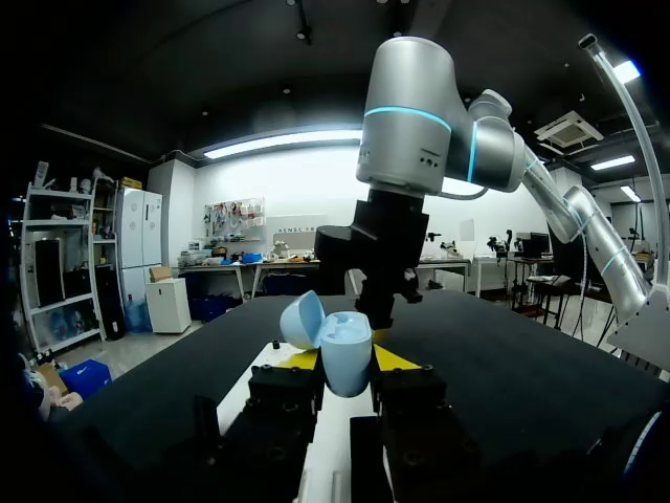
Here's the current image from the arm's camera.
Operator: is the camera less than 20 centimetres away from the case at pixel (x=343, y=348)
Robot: Yes.
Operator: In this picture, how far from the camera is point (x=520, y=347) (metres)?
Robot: 0.248 metres from the camera.
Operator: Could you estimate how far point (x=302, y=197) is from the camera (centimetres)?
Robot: It's roughly 307.9 centimetres from the lens.
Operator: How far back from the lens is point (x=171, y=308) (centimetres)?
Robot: It's about 184.8 centimetres away.
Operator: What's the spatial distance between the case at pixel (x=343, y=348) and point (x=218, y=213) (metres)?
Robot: Around 3.771 metres.
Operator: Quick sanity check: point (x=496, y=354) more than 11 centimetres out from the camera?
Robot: Yes.
